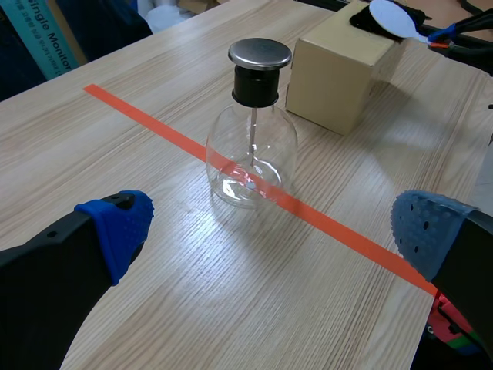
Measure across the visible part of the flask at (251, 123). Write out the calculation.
True size ~ 15.7 cm
Edges: (251, 38), (251, 207)
Size in pixels = 207 - 38 = 169 px
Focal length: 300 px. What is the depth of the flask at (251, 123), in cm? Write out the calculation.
Depth = focal length * true size / size in pixels = 300 * 15.7 / 169 = 27.9 cm
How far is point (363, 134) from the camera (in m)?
0.41
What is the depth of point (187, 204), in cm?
32.7
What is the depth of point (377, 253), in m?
0.30
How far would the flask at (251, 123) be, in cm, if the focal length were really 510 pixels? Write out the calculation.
Depth = focal length * true size / size in pixels = 510 * 15.7 / 169 = 47.4 cm
